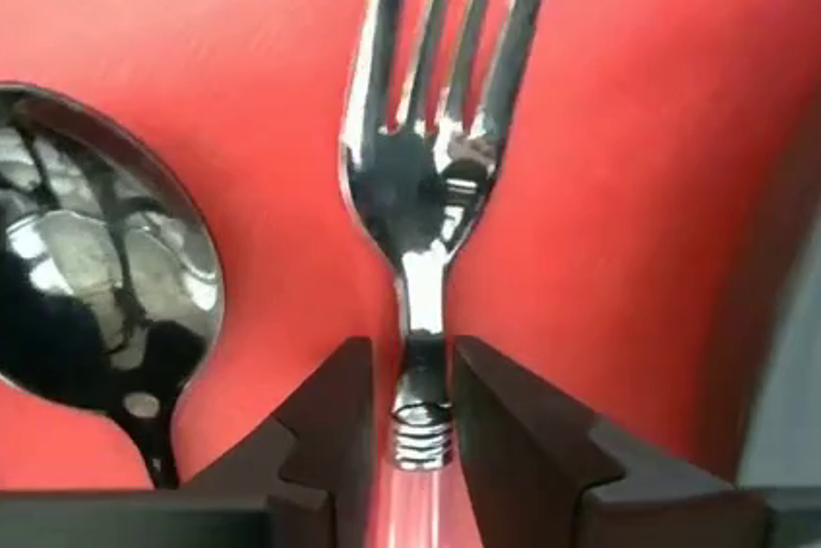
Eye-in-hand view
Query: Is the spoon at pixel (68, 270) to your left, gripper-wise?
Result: yep
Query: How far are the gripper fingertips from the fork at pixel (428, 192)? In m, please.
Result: 0.032 metres
